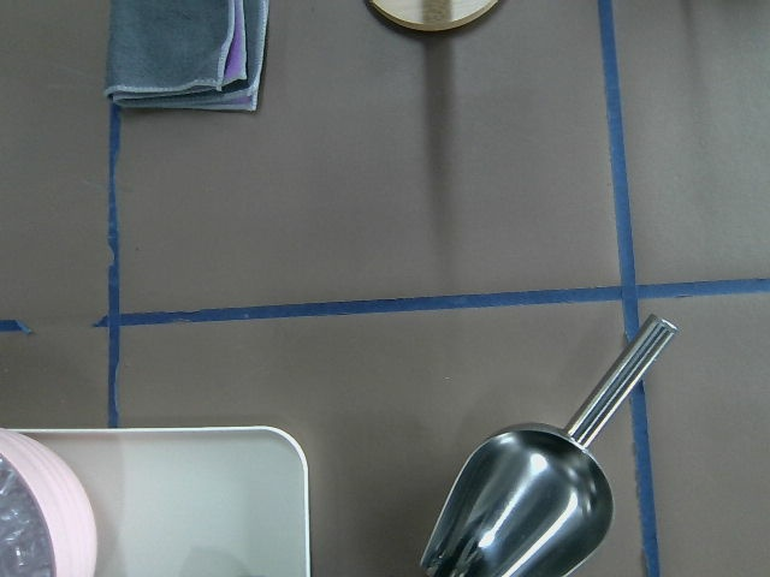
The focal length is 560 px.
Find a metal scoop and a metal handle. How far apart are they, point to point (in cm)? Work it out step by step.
Metal scoop: pixel (527, 507), depth ≈ 36.6 cm
Metal handle: pixel (656, 333), depth ≈ 34.3 cm
Gap in the image plane ≈ 13.8 cm
Depth gap = 36.6 - 34.3 = 2.3 cm
Distance = √(gap in the image plane² + depth gap²) = √(13.8² + 2.3²) = 14.0 cm
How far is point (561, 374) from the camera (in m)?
0.404
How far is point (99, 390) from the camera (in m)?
0.454
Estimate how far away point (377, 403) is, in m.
0.421
